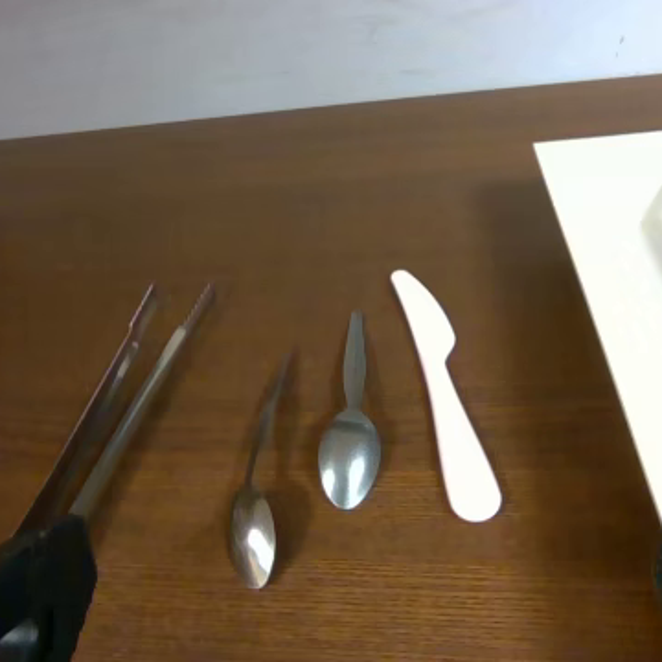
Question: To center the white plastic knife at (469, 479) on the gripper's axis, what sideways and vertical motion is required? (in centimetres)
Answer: It's 4.1 cm right and 10.3 cm down.

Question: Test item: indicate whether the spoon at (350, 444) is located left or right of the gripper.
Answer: My answer: left.

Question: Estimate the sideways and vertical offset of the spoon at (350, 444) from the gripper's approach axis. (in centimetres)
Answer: Move 1.3 cm left and 9.3 cm down.

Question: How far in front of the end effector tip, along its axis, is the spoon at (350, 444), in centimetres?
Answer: About 15.2 cm.

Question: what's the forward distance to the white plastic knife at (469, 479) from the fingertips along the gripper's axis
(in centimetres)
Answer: 13.9 cm ahead.

